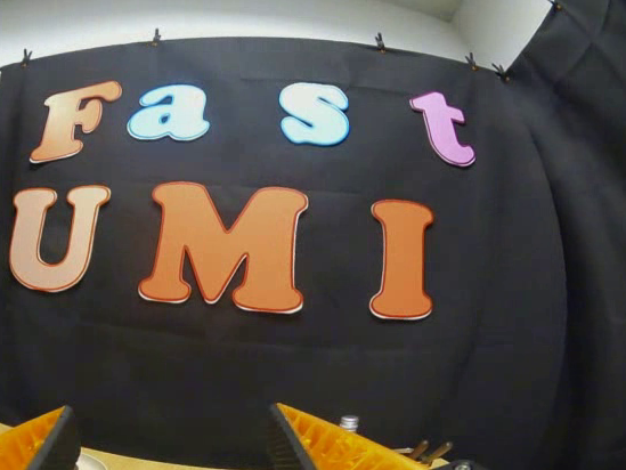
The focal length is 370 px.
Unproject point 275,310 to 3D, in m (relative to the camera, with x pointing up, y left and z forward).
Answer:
(-0.185, 0.076, 0.789)

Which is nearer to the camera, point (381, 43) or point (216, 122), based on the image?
point (216, 122)

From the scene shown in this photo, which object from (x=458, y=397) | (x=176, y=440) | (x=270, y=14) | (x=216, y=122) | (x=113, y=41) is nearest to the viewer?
(x=176, y=440)

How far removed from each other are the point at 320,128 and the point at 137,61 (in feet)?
2.195

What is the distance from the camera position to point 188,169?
88.8 cm

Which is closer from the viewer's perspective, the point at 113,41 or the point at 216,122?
the point at 216,122

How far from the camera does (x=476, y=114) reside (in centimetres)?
107.6

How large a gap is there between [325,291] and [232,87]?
702 mm

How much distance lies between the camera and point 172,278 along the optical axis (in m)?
0.783

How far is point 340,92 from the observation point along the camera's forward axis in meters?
1.032

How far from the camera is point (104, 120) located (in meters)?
0.924

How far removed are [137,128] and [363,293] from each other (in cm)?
77.1

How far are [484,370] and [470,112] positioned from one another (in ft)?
2.751

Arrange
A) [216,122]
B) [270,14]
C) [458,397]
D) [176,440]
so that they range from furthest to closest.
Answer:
[270,14]
[216,122]
[458,397]
[176,440]

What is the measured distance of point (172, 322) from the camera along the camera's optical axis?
75.3cm

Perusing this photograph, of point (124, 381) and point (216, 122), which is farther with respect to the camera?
point (216, 122)

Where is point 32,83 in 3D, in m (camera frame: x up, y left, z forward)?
(0.669, 0.931, 0.963)

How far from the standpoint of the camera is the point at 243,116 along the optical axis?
3.162 ft

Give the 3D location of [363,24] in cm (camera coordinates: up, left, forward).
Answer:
(96.5, -29.6, 130.9)

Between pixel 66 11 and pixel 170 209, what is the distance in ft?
4.668

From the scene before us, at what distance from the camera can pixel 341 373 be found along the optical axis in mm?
767

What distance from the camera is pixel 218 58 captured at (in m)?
1.048

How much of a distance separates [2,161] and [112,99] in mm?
420
